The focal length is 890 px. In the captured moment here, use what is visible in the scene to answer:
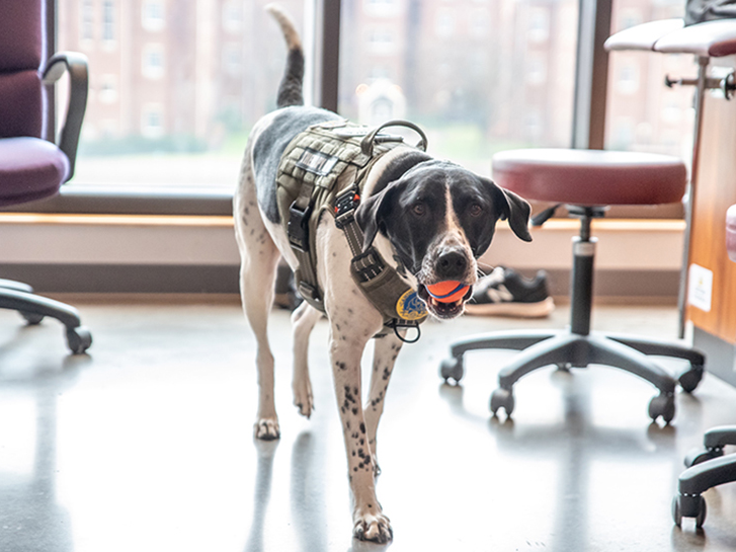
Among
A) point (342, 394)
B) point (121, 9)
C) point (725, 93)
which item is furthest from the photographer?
point (121, 9)

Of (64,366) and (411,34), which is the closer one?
(64,366)

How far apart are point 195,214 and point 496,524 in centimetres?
212

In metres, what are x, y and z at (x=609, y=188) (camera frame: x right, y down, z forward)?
(0.61, -0.22, 2.24)

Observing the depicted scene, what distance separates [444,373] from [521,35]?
65.8 inches

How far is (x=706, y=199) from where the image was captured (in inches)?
107

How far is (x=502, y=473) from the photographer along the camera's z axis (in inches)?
77.5

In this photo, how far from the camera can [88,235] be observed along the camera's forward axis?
3.35 metres

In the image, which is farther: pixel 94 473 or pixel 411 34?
pixel 411 34

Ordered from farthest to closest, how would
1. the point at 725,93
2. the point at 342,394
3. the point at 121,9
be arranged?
the point at 121,9 > the point at 725,93 > the point at 342,394

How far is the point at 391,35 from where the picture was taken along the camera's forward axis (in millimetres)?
3547

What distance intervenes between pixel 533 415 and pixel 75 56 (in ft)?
5.61

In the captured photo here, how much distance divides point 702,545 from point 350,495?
67 cm

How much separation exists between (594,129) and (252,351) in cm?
167

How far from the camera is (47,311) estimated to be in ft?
8.96

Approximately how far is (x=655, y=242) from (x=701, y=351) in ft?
3.57

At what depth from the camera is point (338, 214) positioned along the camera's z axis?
1.60 m

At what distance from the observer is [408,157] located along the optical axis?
5.25 ft

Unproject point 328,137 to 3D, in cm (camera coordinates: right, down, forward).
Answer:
(-8, -28, 179)

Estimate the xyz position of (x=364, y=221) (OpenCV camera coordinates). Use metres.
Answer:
(-0.01, -0.09, 1.48)

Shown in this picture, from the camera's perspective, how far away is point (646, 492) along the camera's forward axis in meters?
1.88

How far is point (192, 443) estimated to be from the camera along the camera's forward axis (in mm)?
2091

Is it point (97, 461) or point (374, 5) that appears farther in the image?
point (374, 5)
